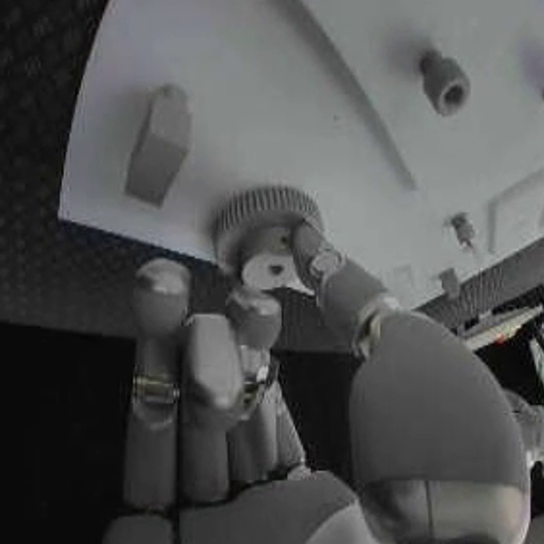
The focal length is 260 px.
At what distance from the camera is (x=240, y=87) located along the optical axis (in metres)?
0.084

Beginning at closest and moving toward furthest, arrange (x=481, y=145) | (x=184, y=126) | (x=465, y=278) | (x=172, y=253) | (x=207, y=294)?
(x=184, y=126)
(x=481, y=145)
(x=172, y=253)
(x=207, y=294)
(x=465, y=278)

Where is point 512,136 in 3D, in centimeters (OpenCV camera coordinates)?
(12.2, -6.5, 9.4)

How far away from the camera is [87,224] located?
0.114 metres

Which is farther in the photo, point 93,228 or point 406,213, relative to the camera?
point 406,213

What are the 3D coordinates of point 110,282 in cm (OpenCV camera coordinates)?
(-10.6, 0.2, 15.5)

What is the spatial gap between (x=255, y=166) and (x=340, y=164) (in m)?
0.040

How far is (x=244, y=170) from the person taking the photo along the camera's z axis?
0.370 feet

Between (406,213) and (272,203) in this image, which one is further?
(406,213)

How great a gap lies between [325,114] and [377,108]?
22 millimetres

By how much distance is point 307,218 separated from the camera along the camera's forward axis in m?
0.124

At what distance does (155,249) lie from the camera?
0.144 metres

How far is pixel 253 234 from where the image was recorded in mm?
124

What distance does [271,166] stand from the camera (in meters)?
0.114

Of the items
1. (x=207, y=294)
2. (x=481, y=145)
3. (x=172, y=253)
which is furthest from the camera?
(x=207, y=294)

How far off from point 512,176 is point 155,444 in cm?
23.5

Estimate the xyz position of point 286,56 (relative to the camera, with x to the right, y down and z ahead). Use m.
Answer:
(0.003, -0.058, 0.078)

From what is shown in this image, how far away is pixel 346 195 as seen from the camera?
13.5cm

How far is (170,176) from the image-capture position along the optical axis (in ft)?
0.242

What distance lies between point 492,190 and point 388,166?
0.318 ft

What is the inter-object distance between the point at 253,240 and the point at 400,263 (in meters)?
0.147

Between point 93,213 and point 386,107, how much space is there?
0.129 m

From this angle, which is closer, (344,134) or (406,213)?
(344,134)
